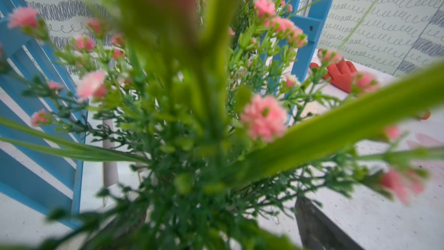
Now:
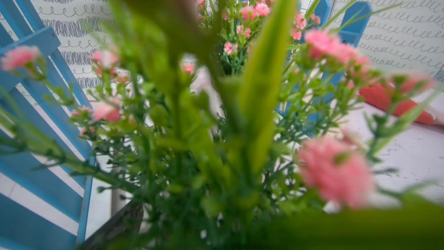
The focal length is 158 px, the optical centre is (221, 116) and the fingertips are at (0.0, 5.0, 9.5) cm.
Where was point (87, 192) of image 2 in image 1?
[79, 165]
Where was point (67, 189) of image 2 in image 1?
[60, 160]
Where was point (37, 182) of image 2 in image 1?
[33, 151]
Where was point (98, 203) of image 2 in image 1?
[91, 174]
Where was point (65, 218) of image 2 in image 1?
[60, 184]
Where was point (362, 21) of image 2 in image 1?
[324, 8]
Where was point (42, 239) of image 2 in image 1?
[40, 194]
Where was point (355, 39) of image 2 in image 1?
[319, 25]
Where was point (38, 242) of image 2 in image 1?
[37, 196]
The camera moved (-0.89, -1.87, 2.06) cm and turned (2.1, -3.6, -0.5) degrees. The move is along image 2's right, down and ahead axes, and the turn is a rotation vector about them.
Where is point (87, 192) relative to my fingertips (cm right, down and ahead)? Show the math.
Same point in image 1: (79, 165)
Lens distortion: small
Corrected for the turn = (79, 165) rotated by (-2.1, 3.6, 0.5) degrees = (94, 168)
Parallax in y = 168 − 192 = -24 px
Pixels from centre = 168 − 116 = 52 px
Depth = (focal length × move down − pixels from centre × move ahead) / parallax = (158 × (-1.87) − 52 × 2.06) / (-24) = (-295.46 − 107.12) / (-24) = -402.58 / (-24) = 16.8 cm
Right of the camera ≈ -14.3 cm
Down from the camera ≈ 7.6 cm
From the fingertips = (right, down, depth) − fingertips = (-14.3, 7.6, 16.8) − (0.0, 5.0, 9.5) = (-14.3, 2.6, 7.3) cm
Between the fingers? no
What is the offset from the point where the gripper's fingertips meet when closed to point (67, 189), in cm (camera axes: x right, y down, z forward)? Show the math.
Same point in image 1: (60, 160)
Lens distortion: small
Corrected for the turn = (60, 160) rotated by (-2.1, 3.6, 0.5) degrees = (77, 162)
Parallax in y = 162 − 189 = -27 px
Pixels from centre = 162 − 116 = 46 px
Depth = (focal length × move down − pixels from centre × move ahead) / parallax = (158 × (-1.87) − 46 × 2.06) / (-27) = (-295.46 − 94.76) / (-27) = -390.22 / (-27) = 14.5 cm
Right of the camera ≈ -14.2 cm
Down from the camera ≈ 6.3 cm
From the fingertips = (right, down, depth) − fingertips = (-14.2, 6.3, 14.5) − (0.0, 5.0, 9.5) = (-14.2, 1.3, 5.0) cm
Between the fingers? no
